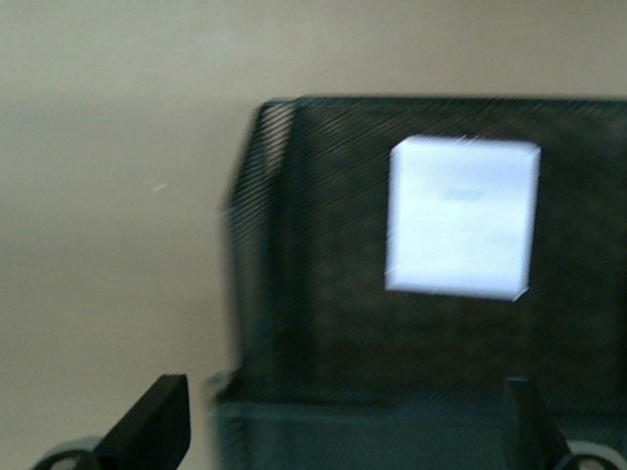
What is the distance between the camera and the white-lavender phone @ (464, 216)? Give it in cm. Round it.
That's 29 centimeters.

For alignment with the white-lavender phone @ (464, 216), how should the TCP move across and up or down in its own frame? Give it in cm. Round it.
Roughly 5 centimeters to the right and 3 centimeters up.

